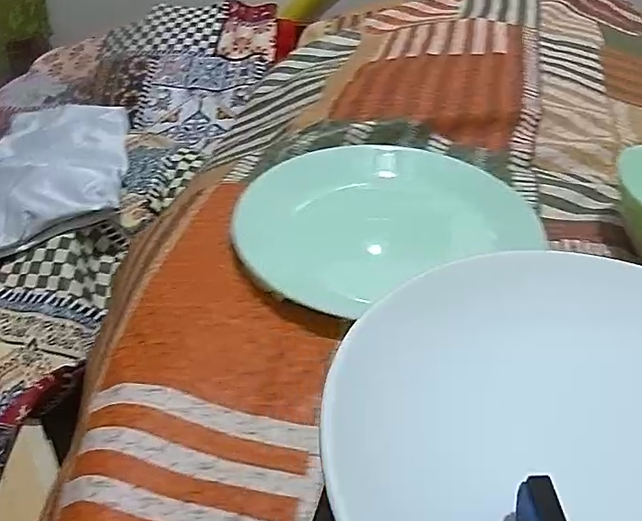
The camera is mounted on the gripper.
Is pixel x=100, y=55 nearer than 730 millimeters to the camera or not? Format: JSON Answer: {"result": false}
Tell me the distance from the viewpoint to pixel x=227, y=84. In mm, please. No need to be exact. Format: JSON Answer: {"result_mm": 961}
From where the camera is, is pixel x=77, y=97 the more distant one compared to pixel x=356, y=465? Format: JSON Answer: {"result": true}
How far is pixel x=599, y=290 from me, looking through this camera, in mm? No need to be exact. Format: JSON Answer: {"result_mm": 178}
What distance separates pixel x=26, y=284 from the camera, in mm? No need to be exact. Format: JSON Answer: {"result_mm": 551}
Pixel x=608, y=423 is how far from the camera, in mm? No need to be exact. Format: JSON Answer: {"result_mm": 140}
